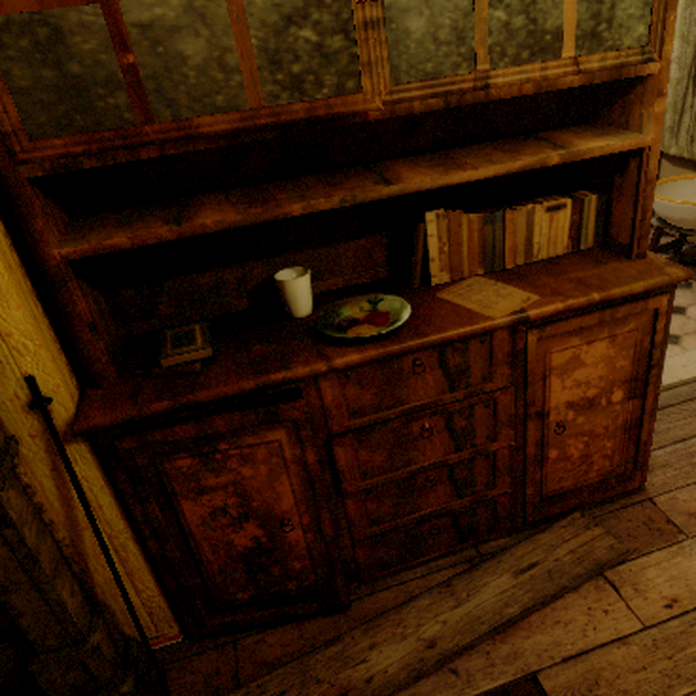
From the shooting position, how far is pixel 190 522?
6.05 ft

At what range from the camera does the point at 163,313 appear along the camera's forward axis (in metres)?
2.08

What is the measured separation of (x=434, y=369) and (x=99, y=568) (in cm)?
120

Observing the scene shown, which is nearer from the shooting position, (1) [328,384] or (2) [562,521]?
(1) [328,384]

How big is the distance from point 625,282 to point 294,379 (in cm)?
109

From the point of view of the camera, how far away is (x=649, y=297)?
6.27 feet

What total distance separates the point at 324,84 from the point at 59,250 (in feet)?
2.51

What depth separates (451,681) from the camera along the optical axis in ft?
5.82

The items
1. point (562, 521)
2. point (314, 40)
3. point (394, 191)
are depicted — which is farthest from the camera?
point (562, 521)

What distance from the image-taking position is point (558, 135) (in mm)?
2011

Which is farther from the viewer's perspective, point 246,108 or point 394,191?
point 394,191

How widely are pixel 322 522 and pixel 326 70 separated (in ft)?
4.10

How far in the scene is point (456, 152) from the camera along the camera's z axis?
198 centimetres

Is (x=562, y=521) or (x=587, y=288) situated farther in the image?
(x=562, y=521)

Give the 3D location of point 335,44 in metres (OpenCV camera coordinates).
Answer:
(-0.02, -0.70, 1.49)

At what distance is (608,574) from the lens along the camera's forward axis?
202 centimetres

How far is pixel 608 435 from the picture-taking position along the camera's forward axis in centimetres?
216

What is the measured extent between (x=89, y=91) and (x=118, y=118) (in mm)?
71

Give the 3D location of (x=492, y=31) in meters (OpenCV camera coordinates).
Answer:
(0.38, -0.81, 1.62)

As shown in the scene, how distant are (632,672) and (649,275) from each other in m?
1.25

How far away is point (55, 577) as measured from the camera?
173 cm

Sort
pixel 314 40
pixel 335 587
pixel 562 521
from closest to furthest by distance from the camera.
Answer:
pixel 314 40
pixel 335 587
pixel 562 521

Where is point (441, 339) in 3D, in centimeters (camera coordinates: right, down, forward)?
(28, -2, 177)
